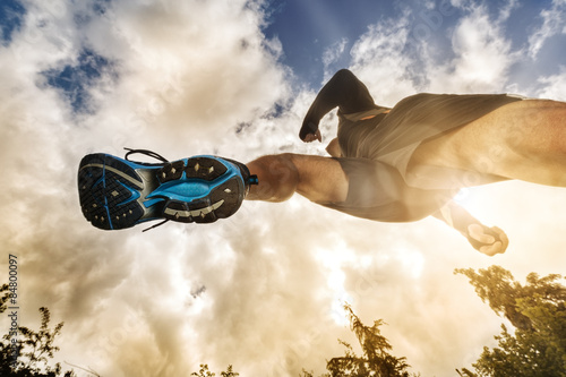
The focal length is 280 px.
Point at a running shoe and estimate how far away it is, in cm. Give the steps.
Pixel: (160, 188)
Edges: (78, 190), (255, 183)
Apparent span = √((255 − 78)² + (190 − 183)²) = 177 px
Actual span ≈ 29.0 cm
Depth = focal length × actual span / apparent span = 280 × 29.0 / 177 = 45.9 cm
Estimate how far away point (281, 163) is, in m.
0.501
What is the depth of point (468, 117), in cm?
39.9
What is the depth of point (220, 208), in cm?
46.1
